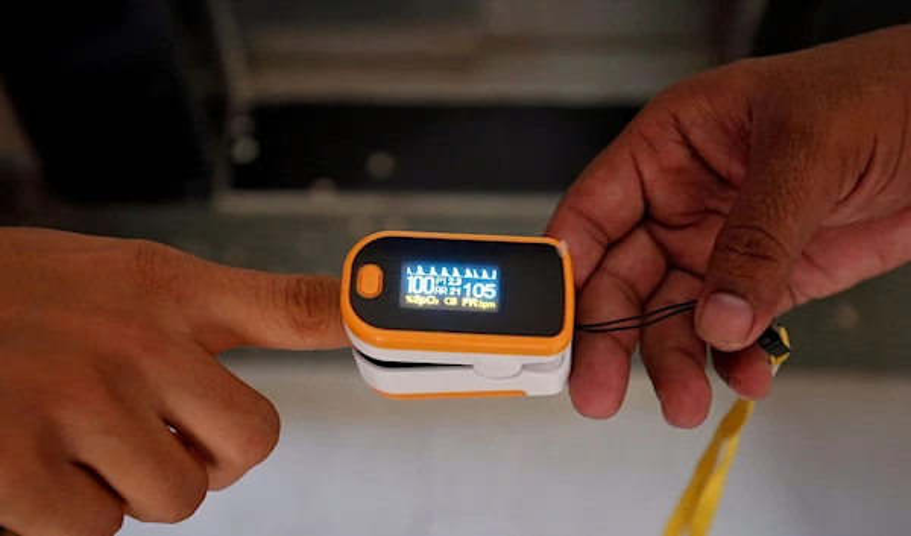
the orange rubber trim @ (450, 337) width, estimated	29 mm
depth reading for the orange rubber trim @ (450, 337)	371 mm
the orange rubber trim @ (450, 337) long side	59 mm
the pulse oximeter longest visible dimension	59 mm
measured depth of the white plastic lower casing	384 mm
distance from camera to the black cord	430 mm
